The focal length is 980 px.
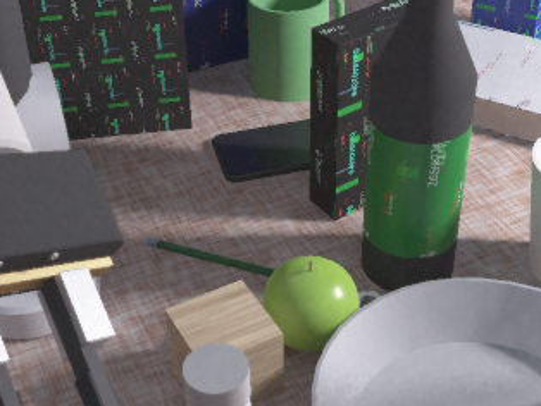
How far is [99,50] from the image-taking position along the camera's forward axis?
922mm

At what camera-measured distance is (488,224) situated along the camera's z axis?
0.871 metres

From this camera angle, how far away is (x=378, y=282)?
0.811 metres

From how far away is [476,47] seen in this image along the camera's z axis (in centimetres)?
103.8

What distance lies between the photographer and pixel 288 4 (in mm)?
1044

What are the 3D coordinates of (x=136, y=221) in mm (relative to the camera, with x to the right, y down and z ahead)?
(-120, 16, 882)

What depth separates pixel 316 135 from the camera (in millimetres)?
846

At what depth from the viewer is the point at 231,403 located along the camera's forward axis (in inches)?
17.26

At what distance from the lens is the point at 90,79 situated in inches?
37.03

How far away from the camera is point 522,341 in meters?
0.751
